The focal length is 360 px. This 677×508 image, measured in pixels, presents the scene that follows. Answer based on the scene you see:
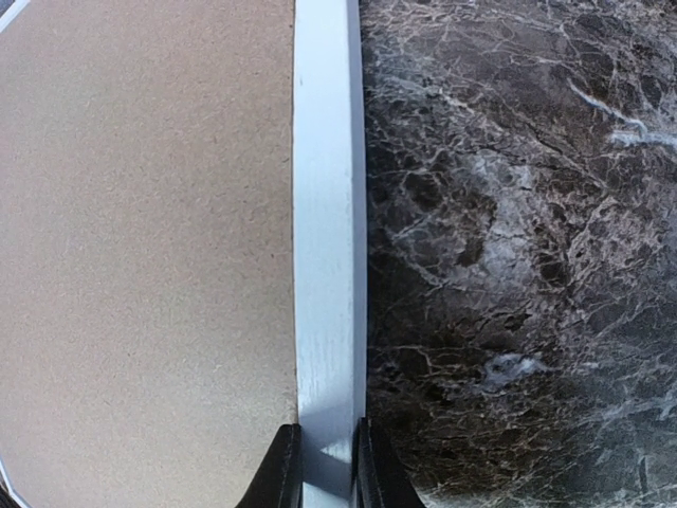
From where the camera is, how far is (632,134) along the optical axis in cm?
7.2

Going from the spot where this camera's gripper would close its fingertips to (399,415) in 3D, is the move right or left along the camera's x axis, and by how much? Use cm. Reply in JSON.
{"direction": "right", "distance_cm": 2.0}

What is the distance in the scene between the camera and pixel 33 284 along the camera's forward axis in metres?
0.138

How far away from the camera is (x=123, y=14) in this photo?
4.65 inches

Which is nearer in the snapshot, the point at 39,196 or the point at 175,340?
the point at 175,340

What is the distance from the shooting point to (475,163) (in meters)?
0.087

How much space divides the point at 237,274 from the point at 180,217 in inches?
1.10

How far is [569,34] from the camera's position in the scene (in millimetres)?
75

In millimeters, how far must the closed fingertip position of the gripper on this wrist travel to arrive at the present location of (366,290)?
44

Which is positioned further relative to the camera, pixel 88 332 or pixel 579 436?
pixel 88 332

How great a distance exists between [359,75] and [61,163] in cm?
13.2

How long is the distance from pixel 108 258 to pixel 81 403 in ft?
0.243

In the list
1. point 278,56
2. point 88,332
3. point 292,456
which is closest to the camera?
point 292,456

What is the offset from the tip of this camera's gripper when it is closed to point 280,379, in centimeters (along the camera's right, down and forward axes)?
(-1.4, -1.6, 0.6)

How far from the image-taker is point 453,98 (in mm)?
88

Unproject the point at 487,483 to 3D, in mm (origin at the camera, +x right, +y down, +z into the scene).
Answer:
(48, 70, 88)

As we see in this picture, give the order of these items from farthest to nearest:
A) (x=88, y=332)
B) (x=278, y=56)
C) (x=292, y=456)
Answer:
(x=88, y=332) > (x=278, y=56) > (x=292, y=456)

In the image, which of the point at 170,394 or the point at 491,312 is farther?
the point at 170,394

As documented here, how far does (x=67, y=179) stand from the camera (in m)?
0.126

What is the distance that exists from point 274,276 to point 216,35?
3.33 inches

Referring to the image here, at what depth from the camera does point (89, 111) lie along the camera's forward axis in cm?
12.2

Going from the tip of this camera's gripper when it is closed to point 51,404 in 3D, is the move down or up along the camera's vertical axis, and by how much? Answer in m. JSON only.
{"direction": "down", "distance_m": 0.027}

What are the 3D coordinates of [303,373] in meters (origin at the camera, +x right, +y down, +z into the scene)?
(-0.007, 0.029, 0.087)

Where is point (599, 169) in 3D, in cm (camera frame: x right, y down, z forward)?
(7.2, -2.2, 7.6)

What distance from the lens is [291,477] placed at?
66 mm

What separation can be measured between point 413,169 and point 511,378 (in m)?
0.063

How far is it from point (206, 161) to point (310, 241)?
4.6 cm
